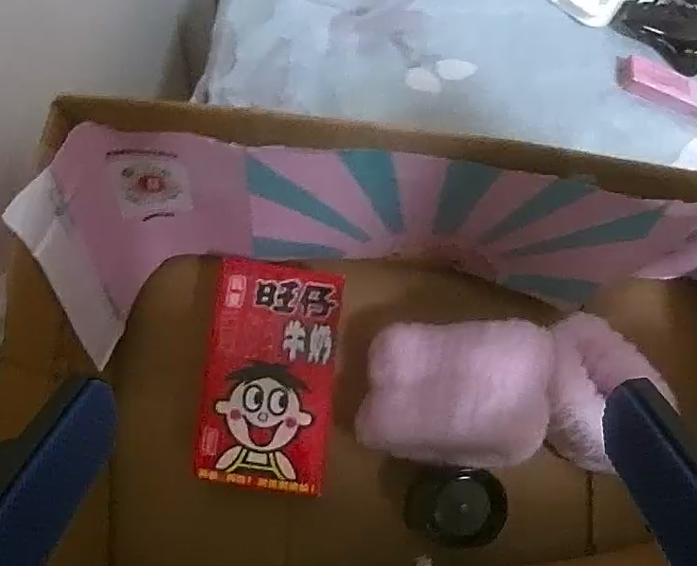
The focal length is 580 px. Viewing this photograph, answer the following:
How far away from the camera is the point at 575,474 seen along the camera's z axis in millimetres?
277

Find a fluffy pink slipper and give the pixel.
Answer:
[450, 393]

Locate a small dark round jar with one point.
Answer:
(455, 505)

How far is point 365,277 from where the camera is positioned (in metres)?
0.29

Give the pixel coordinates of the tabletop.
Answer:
(361,13)

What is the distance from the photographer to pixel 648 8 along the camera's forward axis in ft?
1.16

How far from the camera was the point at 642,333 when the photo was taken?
11.36 inches

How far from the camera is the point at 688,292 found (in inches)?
11.60

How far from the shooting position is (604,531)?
268 millimetres

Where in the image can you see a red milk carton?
[271,382]

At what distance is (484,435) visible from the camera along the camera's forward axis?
0.24m

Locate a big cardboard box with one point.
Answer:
(47, 318)
